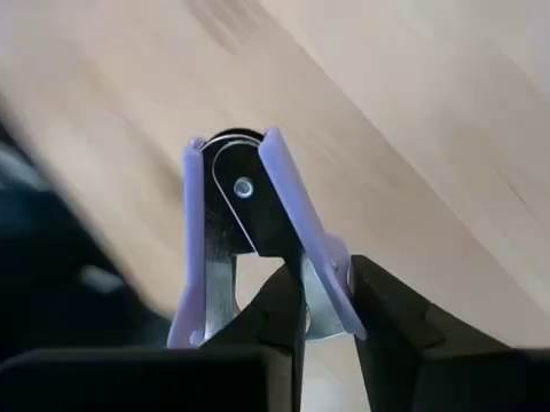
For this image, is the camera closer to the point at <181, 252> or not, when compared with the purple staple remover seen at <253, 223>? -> no
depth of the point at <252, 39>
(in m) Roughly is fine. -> It's 0.16m away.
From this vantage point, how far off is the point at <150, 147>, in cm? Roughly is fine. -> Roughly 21cm.
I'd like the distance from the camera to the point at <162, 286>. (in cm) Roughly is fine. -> It's roughly 24cm from the lens.
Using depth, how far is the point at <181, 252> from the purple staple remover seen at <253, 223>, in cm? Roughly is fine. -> About 15cm, straight-line.
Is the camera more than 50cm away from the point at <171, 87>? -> no
